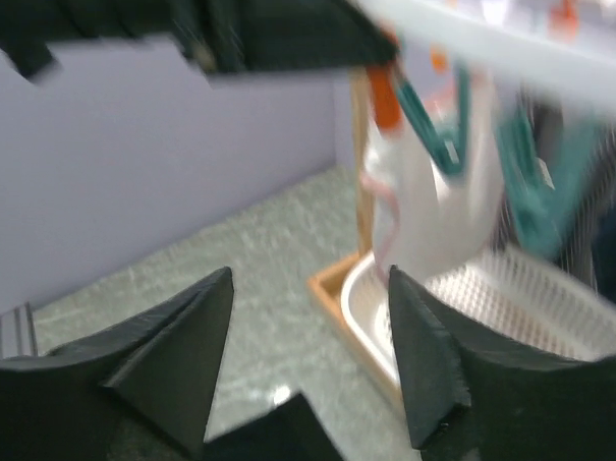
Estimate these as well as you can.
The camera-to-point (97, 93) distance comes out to 63.8 cm.
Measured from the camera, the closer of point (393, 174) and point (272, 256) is point (393, 174).
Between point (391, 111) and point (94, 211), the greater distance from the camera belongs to point (94, 211).
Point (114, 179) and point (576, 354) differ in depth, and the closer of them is point (576, 354).
